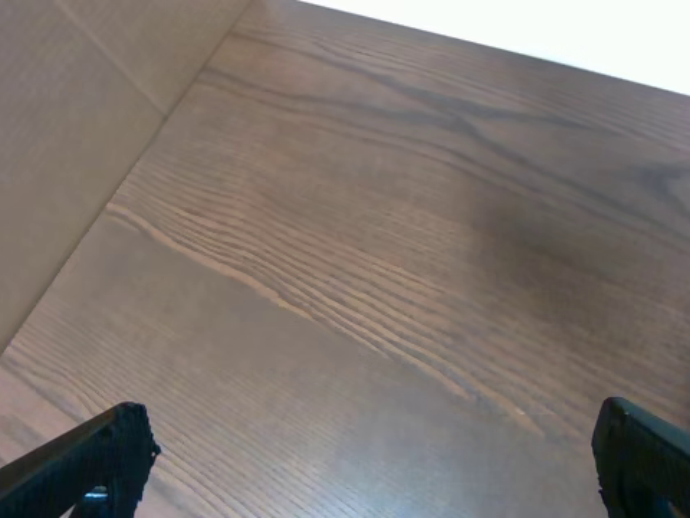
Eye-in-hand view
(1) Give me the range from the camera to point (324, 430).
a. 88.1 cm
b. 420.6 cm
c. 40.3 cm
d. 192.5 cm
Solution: c. 40.3 cm
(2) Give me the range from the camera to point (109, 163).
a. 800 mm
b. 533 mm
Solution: b. 533 mm
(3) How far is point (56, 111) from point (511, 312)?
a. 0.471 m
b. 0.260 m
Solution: a. 0.471 m
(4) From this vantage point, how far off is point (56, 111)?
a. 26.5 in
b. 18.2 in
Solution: b. 18.2 in
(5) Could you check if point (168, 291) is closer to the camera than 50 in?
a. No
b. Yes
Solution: b. Yes
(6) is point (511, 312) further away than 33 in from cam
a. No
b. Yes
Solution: a. No
